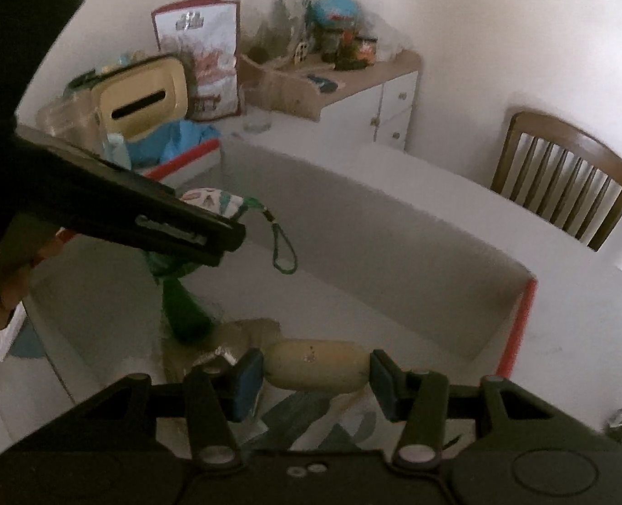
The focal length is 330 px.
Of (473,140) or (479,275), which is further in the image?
(473,140)

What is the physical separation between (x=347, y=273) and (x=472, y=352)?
0.391ft

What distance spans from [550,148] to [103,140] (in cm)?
103.2

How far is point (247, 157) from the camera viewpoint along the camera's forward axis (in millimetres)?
274

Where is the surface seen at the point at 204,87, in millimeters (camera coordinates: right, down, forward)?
(-180, -284, 509)

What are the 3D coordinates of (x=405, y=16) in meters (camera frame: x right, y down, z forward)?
(0.286, -0.748, 0.843)

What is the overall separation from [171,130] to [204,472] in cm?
47.9

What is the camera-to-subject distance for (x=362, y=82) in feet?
2.284

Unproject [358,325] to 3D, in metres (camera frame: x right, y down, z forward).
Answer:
(0.038, 0.058, 0.266)

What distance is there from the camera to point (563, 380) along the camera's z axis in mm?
227

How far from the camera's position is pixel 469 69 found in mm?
837

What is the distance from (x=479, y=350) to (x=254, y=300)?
18.7 centimetres

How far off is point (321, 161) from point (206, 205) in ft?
0.948

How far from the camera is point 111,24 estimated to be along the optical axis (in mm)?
443

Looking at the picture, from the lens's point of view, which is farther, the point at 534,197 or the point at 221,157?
the point at 534,197

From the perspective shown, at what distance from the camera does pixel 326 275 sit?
0.959ft

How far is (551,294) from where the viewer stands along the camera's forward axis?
0.298 m

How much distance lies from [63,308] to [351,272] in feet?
0.756

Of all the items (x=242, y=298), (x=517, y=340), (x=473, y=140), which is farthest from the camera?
(x=473, y=140)

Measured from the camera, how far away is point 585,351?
0.805 feet

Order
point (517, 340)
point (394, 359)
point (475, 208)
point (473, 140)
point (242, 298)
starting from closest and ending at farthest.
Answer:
1. point (517, 340)
2. point (394, 359)
3. point (242, 298)
4. point (475, 208)
5. point (473, 140)

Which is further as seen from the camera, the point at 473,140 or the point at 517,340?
the point at 473,140

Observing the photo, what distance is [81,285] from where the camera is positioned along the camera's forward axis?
21.3cm
